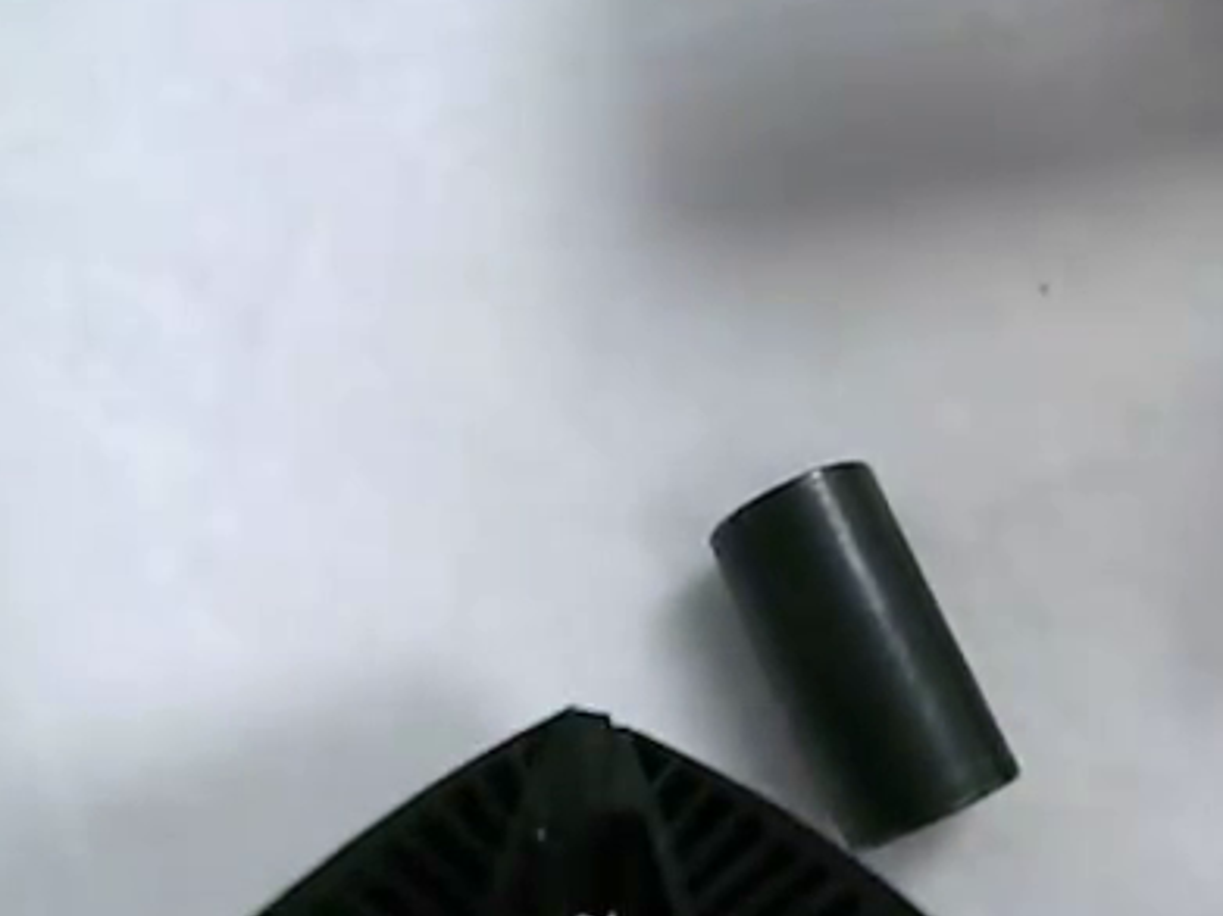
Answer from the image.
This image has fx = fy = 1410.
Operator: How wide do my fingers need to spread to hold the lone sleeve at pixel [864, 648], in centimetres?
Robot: about 1.7 centimetres
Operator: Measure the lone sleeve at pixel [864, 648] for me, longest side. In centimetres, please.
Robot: about 3.5 centimetres
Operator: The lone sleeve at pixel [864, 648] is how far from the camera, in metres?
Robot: about 0.134 metres
